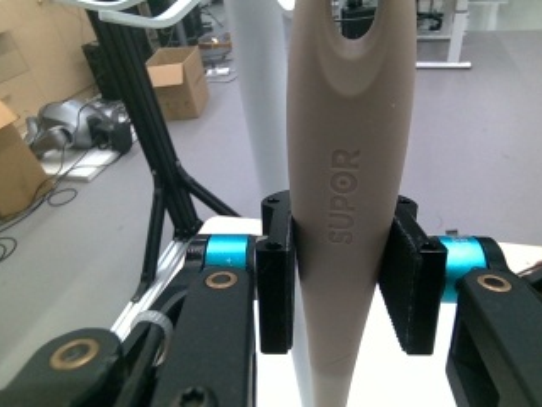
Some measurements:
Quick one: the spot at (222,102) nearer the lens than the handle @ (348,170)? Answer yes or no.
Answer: no
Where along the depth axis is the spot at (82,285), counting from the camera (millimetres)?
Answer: 1478 mm
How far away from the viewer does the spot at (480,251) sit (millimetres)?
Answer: 81 mm
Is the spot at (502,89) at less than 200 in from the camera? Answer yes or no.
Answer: yes
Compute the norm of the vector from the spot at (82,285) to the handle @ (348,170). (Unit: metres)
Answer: 1.618 m
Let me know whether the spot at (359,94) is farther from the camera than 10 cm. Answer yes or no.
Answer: no
